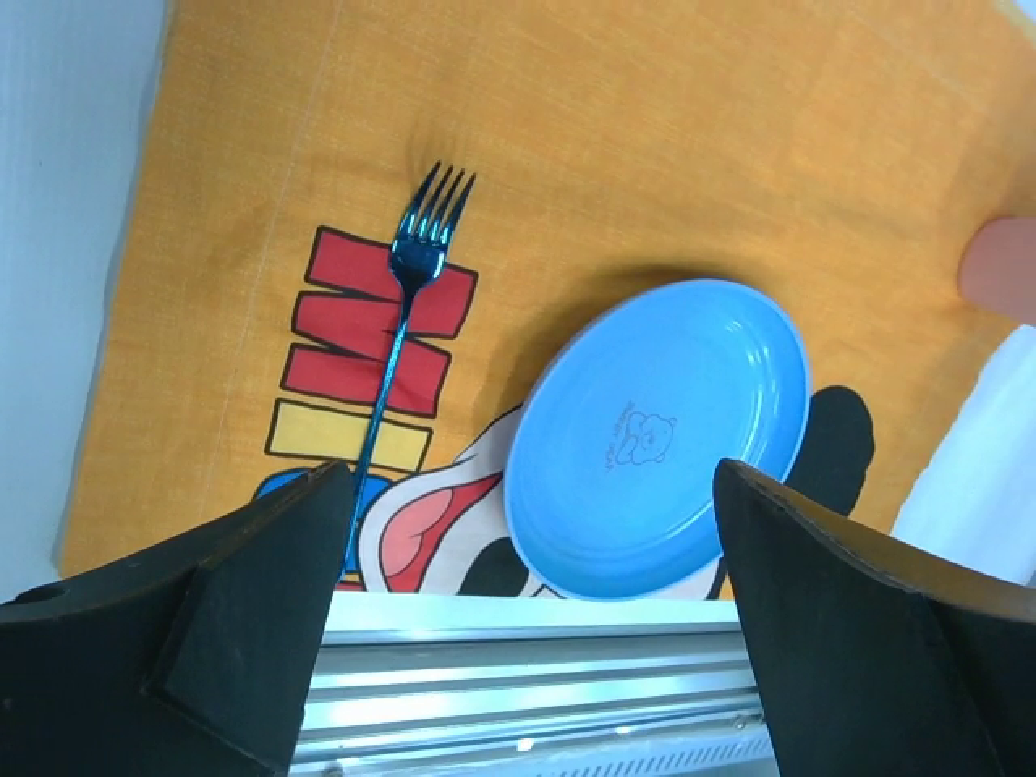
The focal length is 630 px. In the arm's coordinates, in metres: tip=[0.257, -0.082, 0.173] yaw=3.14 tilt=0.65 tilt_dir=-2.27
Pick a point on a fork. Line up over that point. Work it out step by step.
Fork: at (407, 326)
Going straight down, the gripper lands at: (380, 314)
Error right in the picture ≈ 0.011 m
Error up in the picture ≈ -0.007 m
Picture right, in the arm's axes = (cos(yaw), sin(yaw)) = (cos(3.14), sin(3.14)) = (-1.000, 0.002)
Picture up, in the arm's axes = (-sin(yaw), cos(yaw)) = (-0.002, -1.000)
Move = error right × picture right + error up × picture up = 0.011 × (-1.000, 0.002) + (-0.007) × (-0.002, -1.000) = (-0.011, 0.007) m
Goal = tip + move = (0.257, -0.082) + (-0.011, 0.007) = (0.246, -0.075) m
Length of the move = √((-0.011)² + 0.007²) = 0.013 m
Already lined up (within 0.02 m)? 0.013 < 0.02, so yes
